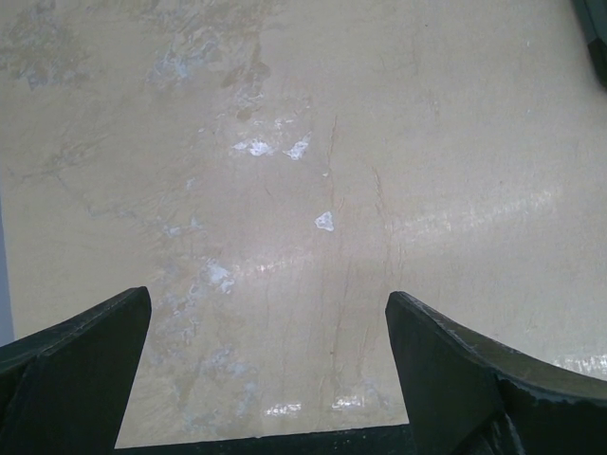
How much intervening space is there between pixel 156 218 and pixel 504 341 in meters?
0.327

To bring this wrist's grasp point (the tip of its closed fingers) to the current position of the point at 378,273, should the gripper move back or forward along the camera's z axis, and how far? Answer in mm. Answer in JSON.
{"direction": "forward", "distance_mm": 208}

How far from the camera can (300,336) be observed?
363 mm

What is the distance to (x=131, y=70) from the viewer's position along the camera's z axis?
0.406m

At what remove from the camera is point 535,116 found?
0.343m

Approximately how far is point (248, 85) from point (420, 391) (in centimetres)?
33.7

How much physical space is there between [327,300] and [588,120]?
25.8 cm

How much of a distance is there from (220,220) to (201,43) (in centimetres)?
17.6

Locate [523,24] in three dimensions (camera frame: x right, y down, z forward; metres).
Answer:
(0.184, -0.171, 0.350)

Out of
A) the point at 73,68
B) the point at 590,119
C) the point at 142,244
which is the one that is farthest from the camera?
the point at 73,68

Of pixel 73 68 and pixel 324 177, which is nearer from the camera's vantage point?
pixel 324 177

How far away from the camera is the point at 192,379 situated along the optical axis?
1.233 feet

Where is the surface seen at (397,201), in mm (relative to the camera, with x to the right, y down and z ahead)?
(81, -22, 357)

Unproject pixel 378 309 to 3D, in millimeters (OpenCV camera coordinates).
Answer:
(64, 70, 354)

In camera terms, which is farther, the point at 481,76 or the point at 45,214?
the point at 45,214

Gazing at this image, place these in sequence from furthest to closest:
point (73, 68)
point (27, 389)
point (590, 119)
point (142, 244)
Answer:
point (73, 68) → point (142, 244) → point (590, 119) → point (27, 389)

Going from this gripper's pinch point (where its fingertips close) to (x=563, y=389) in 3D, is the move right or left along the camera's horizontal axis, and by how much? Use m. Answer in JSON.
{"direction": "right", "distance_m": 0.053}

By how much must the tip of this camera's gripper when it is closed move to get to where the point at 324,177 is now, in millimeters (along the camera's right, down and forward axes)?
(32, -70, 220)

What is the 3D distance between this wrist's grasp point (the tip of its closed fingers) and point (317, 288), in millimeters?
219

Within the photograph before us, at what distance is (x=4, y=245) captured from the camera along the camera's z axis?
418 millimetres

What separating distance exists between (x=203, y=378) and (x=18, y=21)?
43.1 cm

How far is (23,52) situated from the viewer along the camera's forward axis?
429mm

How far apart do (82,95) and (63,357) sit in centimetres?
40.6

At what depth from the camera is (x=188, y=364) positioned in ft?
1.238

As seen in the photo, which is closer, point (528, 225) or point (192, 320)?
point (528, 225)

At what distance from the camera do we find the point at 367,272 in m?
0.357

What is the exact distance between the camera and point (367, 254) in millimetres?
358
